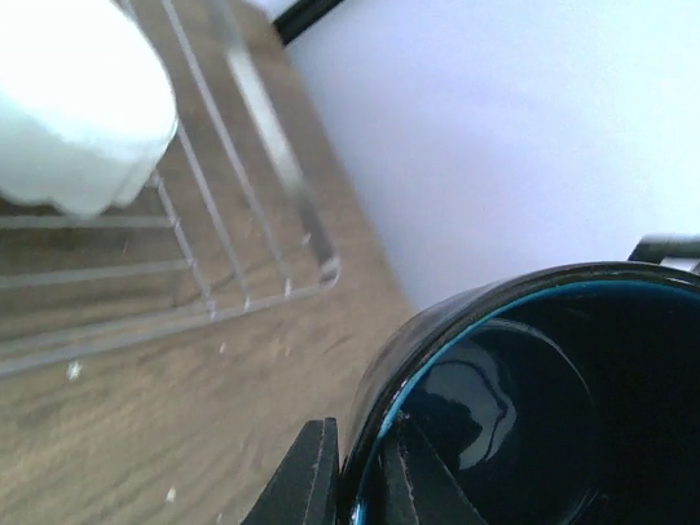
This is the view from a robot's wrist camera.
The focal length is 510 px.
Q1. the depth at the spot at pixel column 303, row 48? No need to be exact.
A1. Roughly 76 centimeters

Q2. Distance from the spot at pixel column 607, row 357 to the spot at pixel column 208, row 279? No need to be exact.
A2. Roughly 30 centimeters

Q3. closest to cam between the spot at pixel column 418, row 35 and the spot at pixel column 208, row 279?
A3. The spot at pixel column 208, row 279

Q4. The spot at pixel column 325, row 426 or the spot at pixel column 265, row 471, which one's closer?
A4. The spot at pixel column 325, row 426

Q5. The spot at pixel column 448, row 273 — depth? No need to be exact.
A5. Roughly 70 centimeters

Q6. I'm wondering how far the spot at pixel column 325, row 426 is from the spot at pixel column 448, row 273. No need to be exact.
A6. Roughly 63 centimeters

